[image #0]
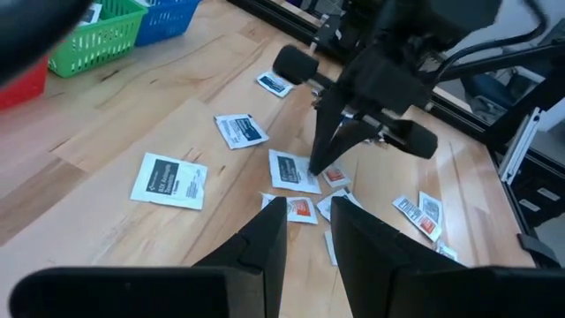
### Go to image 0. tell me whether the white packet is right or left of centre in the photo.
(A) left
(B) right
(A)

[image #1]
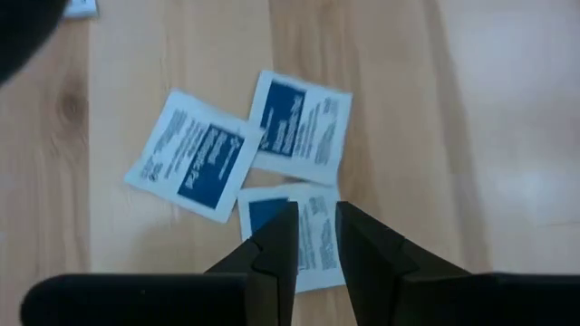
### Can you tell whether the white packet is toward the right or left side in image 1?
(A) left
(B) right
(A)

